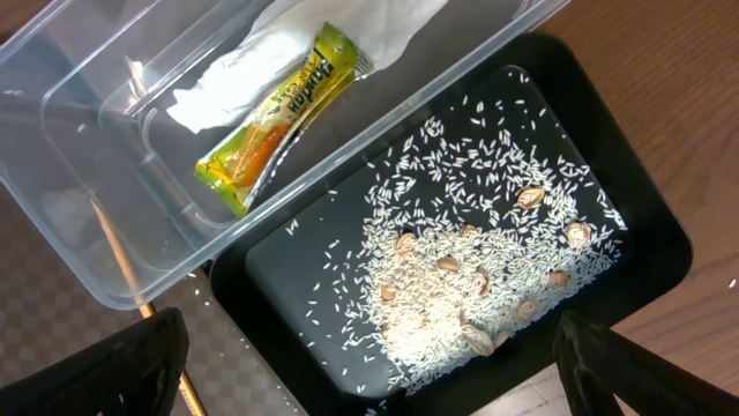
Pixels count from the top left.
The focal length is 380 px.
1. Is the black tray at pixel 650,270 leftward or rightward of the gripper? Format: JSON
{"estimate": "right"}
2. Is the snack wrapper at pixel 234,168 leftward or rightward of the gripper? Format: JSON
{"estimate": "left"}
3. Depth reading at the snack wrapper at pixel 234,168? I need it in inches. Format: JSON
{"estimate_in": 9.9}
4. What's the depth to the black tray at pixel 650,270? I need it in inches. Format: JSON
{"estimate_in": 10.2}
